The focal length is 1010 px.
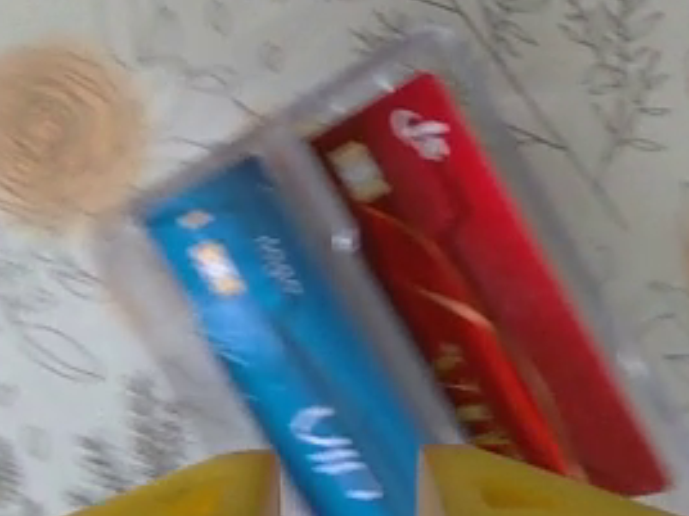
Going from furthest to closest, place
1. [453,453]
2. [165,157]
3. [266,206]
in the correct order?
[165,157] → [266,206] → [453,453]

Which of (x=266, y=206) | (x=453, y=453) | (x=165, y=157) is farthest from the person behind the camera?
(x=165, y=157)

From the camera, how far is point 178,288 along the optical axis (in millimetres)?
211

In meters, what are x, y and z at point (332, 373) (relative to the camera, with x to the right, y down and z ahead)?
(-0.002, 0.021, 0.195)

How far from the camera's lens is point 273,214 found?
0.184 meters

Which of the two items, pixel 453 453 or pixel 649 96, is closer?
pixel 453 453

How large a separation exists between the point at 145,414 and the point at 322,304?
0.068 metres

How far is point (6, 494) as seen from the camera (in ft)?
0.768

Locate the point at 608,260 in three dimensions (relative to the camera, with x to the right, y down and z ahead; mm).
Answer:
(61, 0, 237)

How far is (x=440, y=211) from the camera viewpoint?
184mm

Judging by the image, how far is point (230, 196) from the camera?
19.1 centimetres

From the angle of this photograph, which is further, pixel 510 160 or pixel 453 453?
pixel 510 160

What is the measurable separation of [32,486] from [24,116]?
83 millimetres

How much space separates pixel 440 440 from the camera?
187 millimetres

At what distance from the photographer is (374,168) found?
18.5 cm

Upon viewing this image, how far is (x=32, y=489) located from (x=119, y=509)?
6.50 inches

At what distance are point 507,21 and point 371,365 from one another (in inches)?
3.61

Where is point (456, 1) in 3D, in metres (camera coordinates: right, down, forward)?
(0.026, -0.060, 0.229)

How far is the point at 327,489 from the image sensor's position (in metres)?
0.210

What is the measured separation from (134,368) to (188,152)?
5.0cm

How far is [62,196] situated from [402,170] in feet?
0.286

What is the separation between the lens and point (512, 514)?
7.8 centimetres

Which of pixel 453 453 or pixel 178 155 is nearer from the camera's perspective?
pixel 453 453
